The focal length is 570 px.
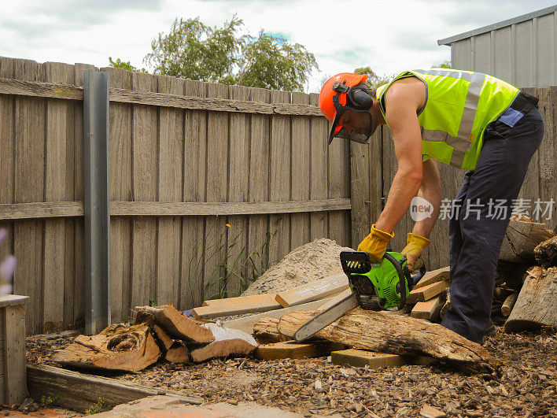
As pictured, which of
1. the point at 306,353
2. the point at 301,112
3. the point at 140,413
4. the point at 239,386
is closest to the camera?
the point at 140,413

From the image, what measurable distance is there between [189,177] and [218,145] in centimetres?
50

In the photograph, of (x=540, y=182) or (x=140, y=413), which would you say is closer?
(x=140, y=413)

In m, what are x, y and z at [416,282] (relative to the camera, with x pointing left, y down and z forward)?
(-0.86, 0.46, 3.56)

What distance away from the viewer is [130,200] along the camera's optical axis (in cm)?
540

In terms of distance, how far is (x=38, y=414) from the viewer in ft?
11.1

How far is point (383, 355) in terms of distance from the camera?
3.48 m

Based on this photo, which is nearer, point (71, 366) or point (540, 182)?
point (71, 366)

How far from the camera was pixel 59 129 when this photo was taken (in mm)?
4951

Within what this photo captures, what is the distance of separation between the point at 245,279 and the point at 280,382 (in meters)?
3.04

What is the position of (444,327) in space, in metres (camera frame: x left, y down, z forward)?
(-1.04, 0.74, 3.55)

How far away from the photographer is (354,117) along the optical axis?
3641 millimetres

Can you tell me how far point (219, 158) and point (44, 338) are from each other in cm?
247

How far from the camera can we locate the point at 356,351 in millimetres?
3617

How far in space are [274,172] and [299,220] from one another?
69cm

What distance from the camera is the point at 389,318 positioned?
373 centimetres

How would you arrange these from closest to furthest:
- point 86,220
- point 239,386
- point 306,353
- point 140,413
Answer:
point 140,413, point 239,386, point 306,353, point 86,220

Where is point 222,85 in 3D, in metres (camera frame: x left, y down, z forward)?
(0.60, -1.32, 6.06)

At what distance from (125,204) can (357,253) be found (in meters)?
2.81

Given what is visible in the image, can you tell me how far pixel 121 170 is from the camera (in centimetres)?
531

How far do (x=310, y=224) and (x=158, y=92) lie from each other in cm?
244

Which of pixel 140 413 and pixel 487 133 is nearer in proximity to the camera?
pixel 140 413

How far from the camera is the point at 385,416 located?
2.68 metres
